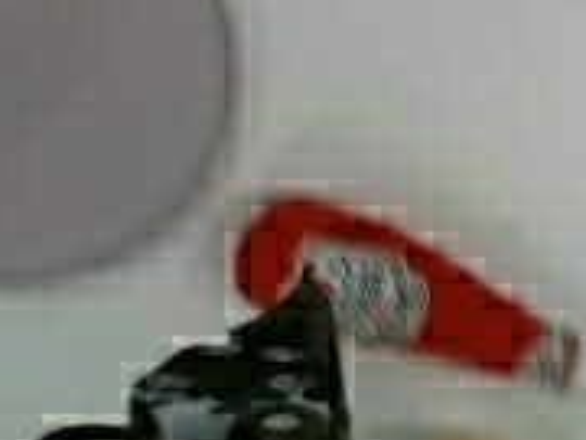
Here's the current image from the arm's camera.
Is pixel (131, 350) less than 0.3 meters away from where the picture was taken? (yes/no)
No

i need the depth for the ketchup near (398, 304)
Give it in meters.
0.550 meters

